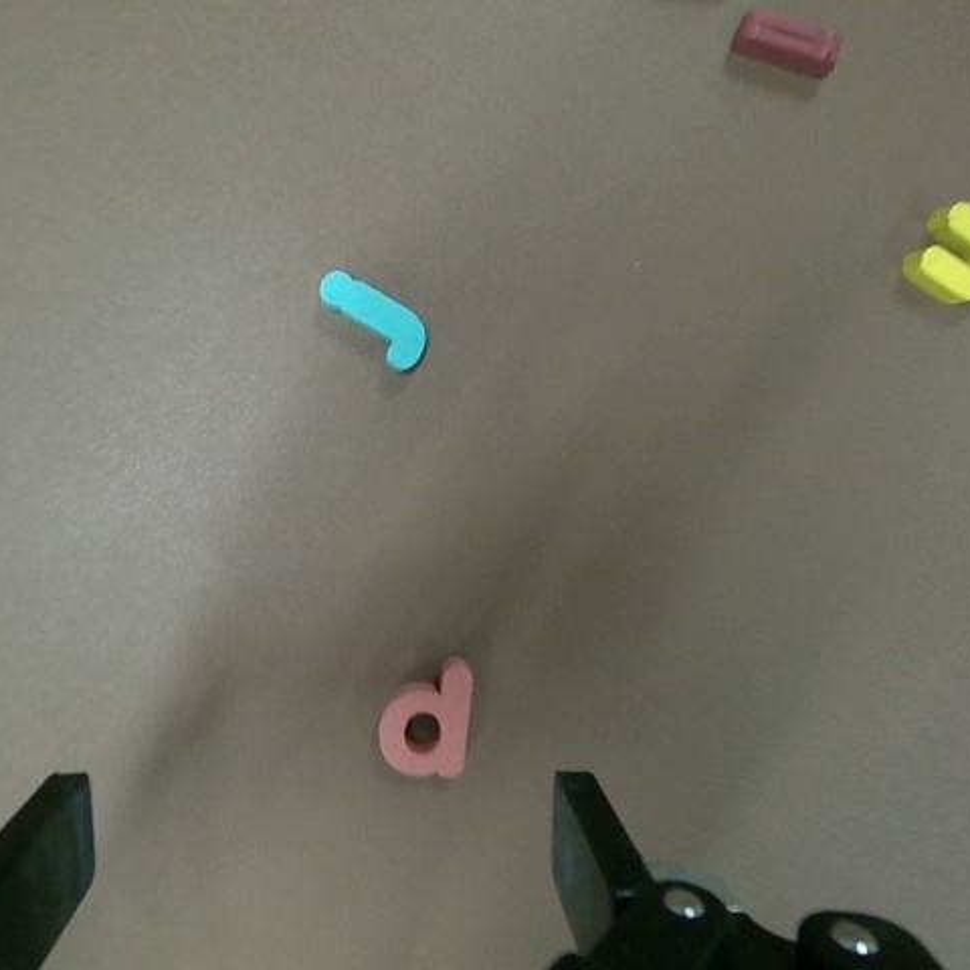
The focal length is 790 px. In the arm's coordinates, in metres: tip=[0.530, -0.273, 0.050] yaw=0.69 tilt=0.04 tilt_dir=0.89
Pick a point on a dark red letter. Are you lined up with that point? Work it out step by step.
Dark red letter: at (787, 39)
Where the gripper would land: (329, 694)
Error right in the picture ≈ 0.132 m
Error up in the picture ≈ 0.182 m
Picture right, in the arm's axes = (cos(yaw), sin(yaw)) = (cos(0.69), sin(0.69)) = (0.771, 0.637)
Picture up, in the arm's axes = (-sin(yaw), cos(yaw)) = (-0.637, 0.771)
Move = error right * picture right + error up * picture up = 0.132 * (0.771, 0.637) + 0.182 * (-0.637, 0.771) = (-0.014, 0.224) m
Target = tip + move = (0.530, -0.273) + (-0.014, 0.224) = (0.516, -0.049) m
Distance to move = sqrt((-0.014)^2 + 0.224^2) = 0.224 m
Lined up (within 0.02 m)? 0.224 >= 0.02, so no
